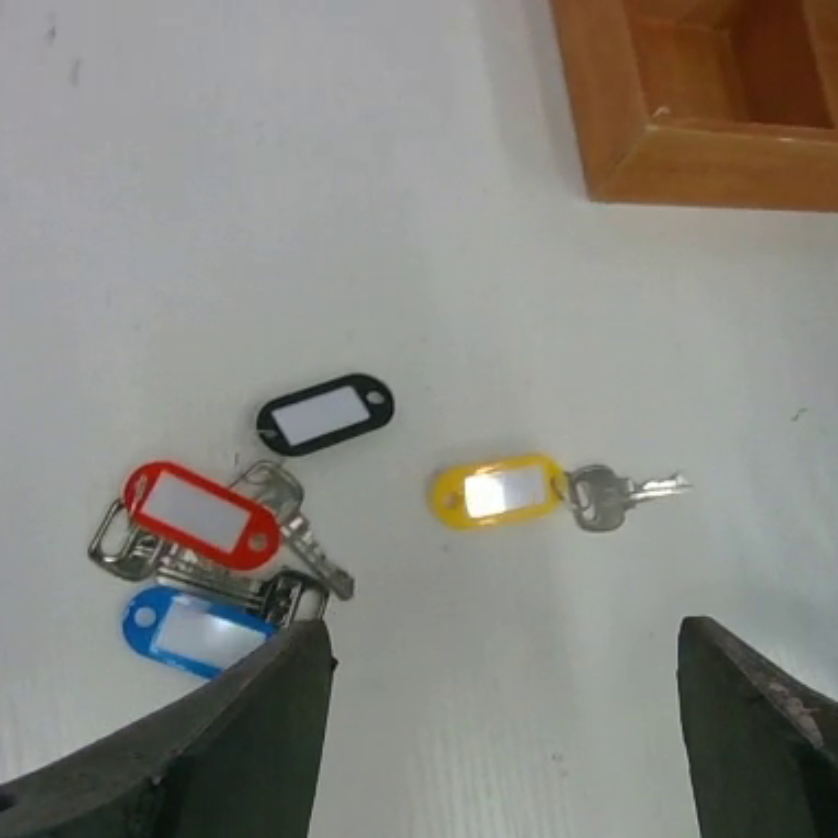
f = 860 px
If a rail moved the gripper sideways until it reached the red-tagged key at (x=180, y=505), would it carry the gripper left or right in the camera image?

Left

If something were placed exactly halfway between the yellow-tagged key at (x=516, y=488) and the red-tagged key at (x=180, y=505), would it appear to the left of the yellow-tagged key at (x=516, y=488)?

Yes

